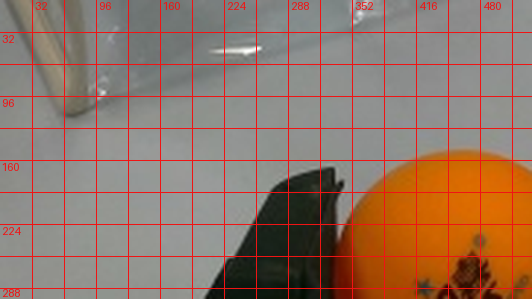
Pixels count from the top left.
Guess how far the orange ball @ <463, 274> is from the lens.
77 mm
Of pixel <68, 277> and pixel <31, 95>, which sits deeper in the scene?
pixel <31, 95>
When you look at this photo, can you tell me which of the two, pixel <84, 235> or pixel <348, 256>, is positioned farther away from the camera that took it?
pixel <84, 235>
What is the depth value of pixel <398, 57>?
286 mm
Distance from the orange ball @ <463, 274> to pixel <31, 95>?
237 mm
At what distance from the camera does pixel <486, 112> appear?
264 mm
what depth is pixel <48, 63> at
284 mm
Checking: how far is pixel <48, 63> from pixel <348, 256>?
224 mm
